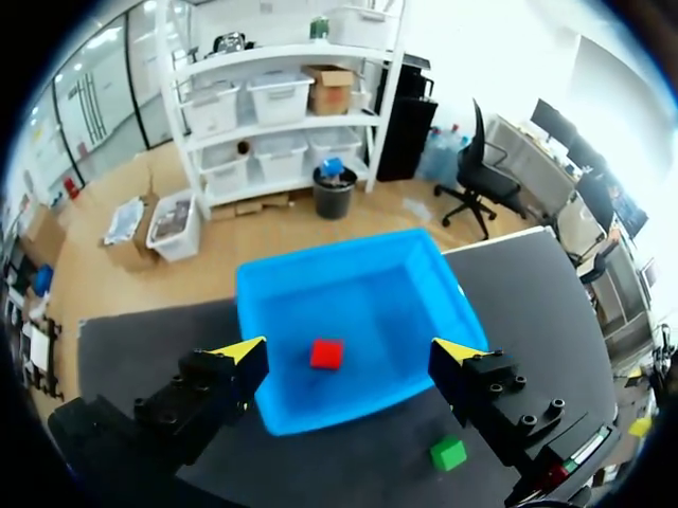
[INFO] width across the small red cube located at x=328, y=351: 32 mm
[INFO] the blue plastic box located at x=385, y=293 vs the small red cube located at x=328, y=351 farther: the blue plastic box
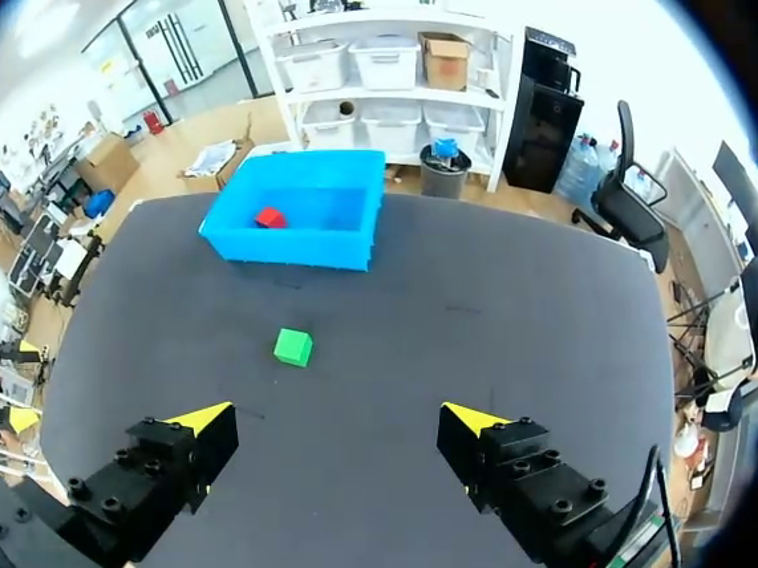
[INFO] width across the green cube located at x=292, y=351: 36 mm
[INFO] the small red cube located at x=268, y=218 vs the green cube located at x=292, y=351 farther: the small red cube
